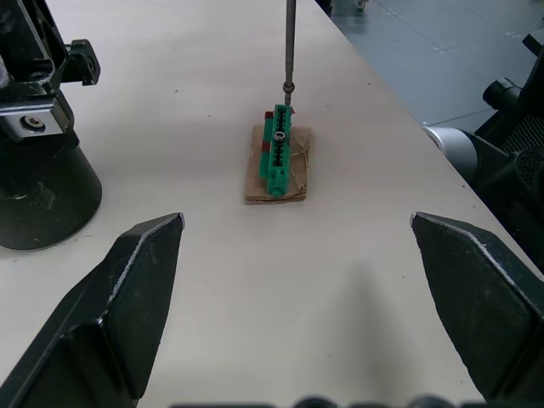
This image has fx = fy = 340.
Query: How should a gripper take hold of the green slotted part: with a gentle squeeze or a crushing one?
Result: With a gentle squeeze
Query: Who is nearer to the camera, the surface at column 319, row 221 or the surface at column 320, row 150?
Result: surface at column 319, row 221
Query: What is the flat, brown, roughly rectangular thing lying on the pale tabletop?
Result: It looks like a small piece of cardboard.
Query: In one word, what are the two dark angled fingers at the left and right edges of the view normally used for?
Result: Gripping
